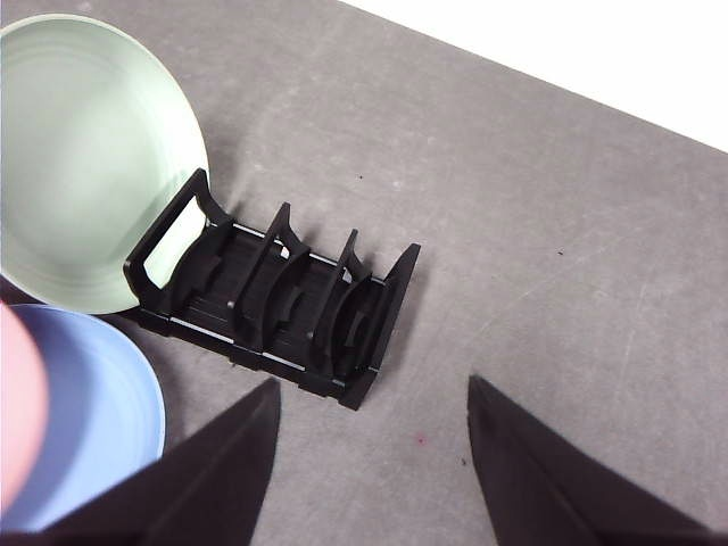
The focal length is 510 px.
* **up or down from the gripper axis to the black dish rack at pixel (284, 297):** down
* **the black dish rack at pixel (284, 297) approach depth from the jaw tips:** 0.290 m
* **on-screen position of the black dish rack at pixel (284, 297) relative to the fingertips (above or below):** above
